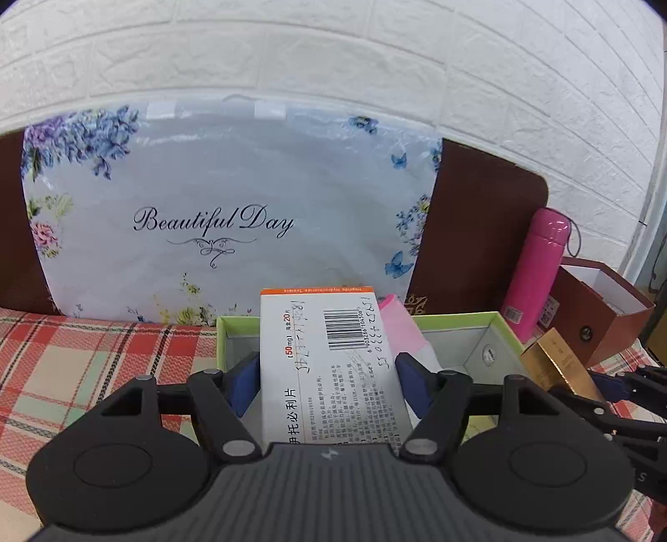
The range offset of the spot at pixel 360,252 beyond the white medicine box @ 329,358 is 215 mm.
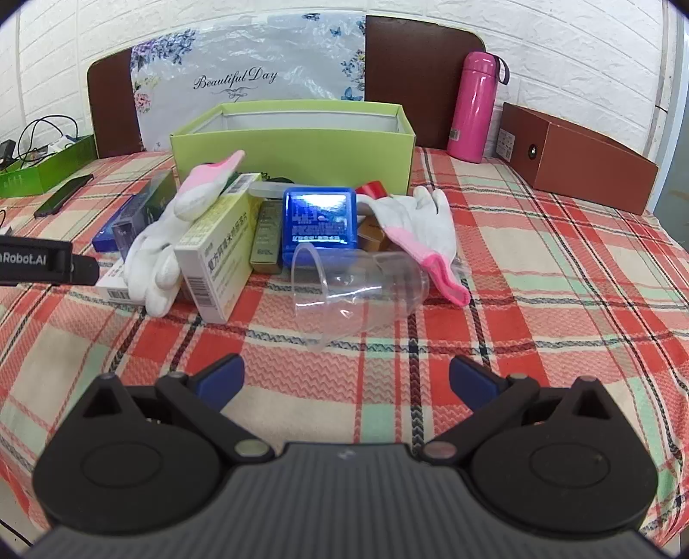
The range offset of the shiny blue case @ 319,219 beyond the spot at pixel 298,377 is 41 mm.
